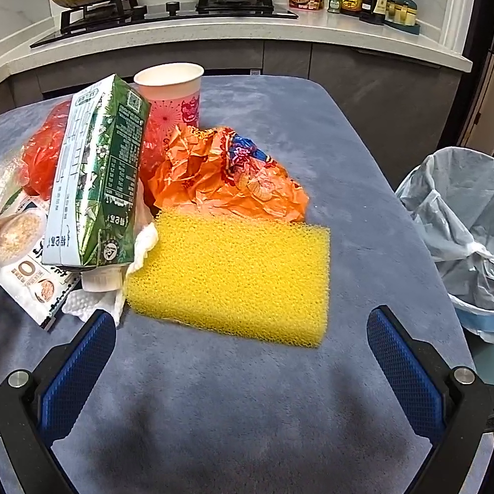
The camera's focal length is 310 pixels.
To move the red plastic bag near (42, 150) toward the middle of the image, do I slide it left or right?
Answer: right
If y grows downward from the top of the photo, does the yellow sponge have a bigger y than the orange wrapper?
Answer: yes
